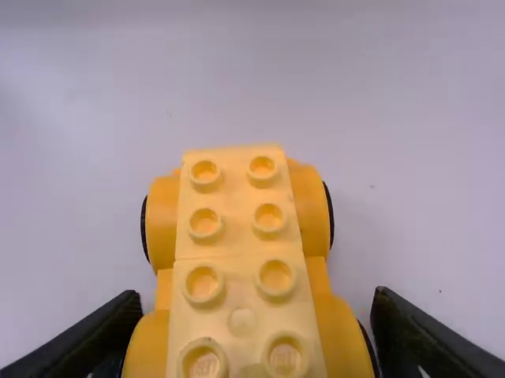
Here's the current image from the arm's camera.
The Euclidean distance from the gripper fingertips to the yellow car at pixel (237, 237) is 1.2 inches.
